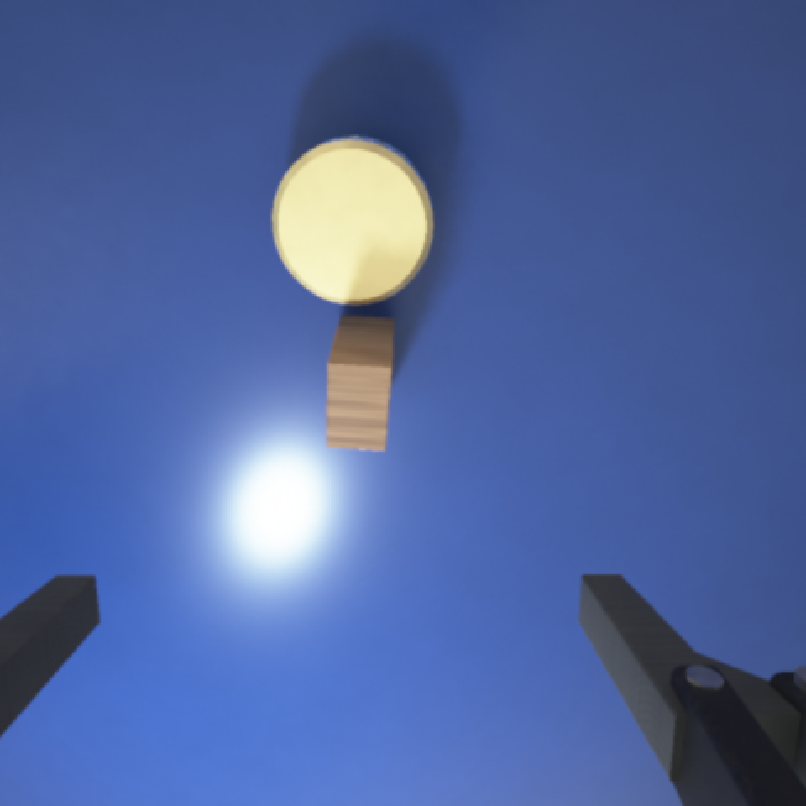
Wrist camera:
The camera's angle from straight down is 28°.
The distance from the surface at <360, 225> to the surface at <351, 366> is 74 mm.
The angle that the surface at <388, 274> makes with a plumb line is 90°.
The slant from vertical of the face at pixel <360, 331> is 0°.
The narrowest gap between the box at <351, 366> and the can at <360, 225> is 17 mm.
